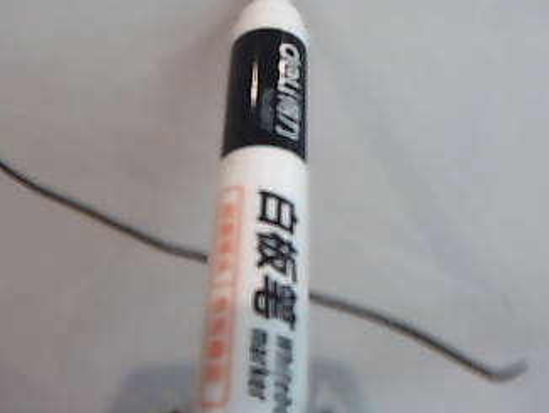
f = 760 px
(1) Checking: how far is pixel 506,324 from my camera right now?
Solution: roughly 191 millimetres
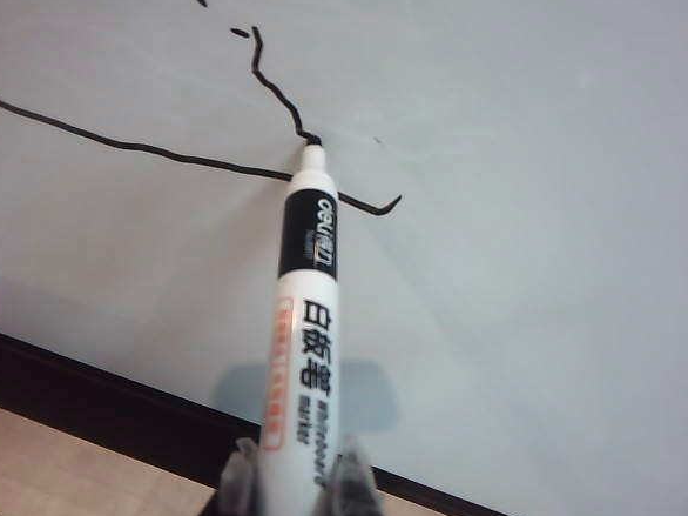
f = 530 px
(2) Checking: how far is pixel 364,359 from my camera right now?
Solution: roughly 223 millimetres
